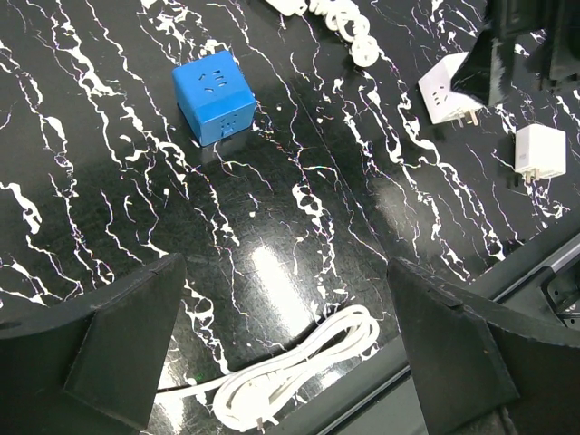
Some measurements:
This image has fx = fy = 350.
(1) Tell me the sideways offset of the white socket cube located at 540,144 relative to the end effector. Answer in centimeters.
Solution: 31.6 cm right, approximately.
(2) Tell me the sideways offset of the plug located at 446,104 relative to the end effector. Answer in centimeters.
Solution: 18.2 cm right, approximately.
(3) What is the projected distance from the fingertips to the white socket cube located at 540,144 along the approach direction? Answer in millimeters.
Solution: Around 280 mm forward.
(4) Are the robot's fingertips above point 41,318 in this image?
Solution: Yes.
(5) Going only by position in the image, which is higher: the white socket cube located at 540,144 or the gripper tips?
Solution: The white socket cube located at 540,144 is higher in the image.
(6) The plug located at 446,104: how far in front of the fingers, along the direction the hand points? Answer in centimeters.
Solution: Roughly 29.0 cm ahead of the tips.
